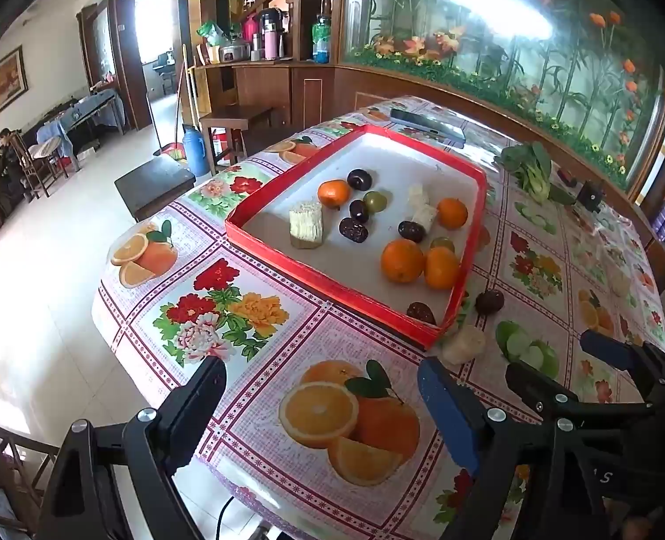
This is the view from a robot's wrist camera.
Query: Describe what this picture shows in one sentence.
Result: Black robot grippers reach over a table with a fruit-and-flower tablecloth, where a red-rimmed tray holds small orange fruits, dark dates and pale pieces, in a room with a light tiled floor.
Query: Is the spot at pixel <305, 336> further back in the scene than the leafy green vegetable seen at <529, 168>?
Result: no
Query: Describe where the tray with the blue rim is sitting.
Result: The tray's rim is red, not blue, and it sits on the patterned tablecloth.
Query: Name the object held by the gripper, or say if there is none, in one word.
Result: Nothing
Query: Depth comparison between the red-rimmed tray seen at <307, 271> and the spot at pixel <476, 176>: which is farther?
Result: spot at pixel <476, 176>
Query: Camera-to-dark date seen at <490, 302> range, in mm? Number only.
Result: 209
